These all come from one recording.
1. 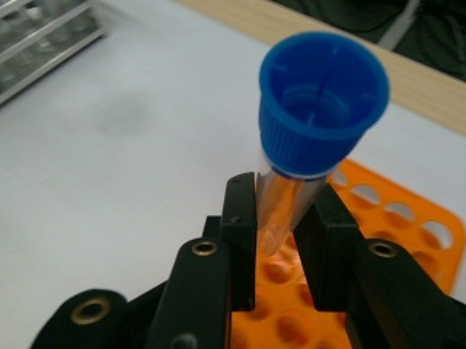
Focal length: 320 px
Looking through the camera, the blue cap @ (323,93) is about 6 centimetres away.
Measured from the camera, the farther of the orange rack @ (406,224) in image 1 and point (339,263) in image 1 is the orange rack @ (406,224) in image 1.
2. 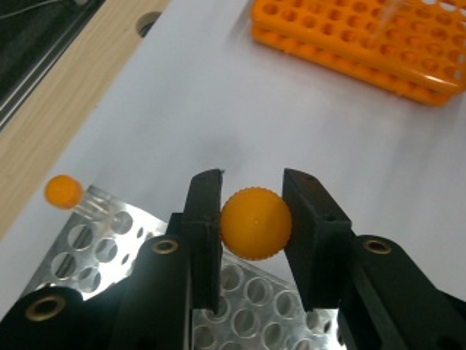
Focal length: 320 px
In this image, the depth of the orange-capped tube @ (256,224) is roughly 8 centimetres.
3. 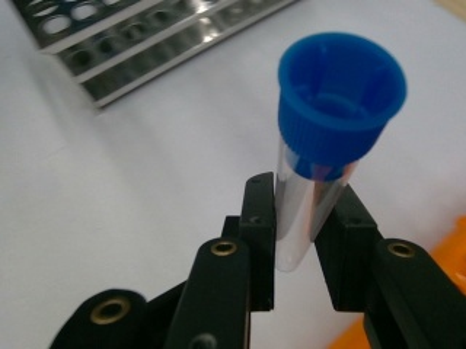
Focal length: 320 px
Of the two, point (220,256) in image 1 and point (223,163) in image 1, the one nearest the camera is point (220,256) in image 1.
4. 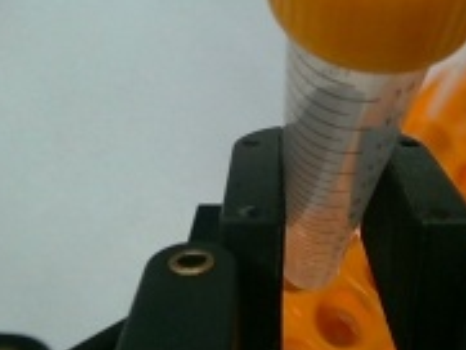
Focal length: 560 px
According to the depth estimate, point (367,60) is 4 centimetres from the camera.
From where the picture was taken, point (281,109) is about 26 centimetres away.
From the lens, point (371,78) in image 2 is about 36 centimetres away.
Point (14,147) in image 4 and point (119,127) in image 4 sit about 5 centimetres from each other.
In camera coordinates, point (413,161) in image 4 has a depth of 9 centimetres.
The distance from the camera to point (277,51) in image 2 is 39 centimetres.
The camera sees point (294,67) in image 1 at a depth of 6 centimetres.
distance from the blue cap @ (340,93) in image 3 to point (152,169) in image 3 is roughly 22 centimetres
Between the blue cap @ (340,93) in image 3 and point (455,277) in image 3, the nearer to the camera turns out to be the blue cap @ (340,93) in image 3.
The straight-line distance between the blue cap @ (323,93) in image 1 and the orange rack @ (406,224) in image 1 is 16 centimetres.
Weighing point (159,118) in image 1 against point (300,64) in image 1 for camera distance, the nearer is point (300,64) in image 1.
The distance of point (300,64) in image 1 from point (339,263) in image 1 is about 5 centimetres.
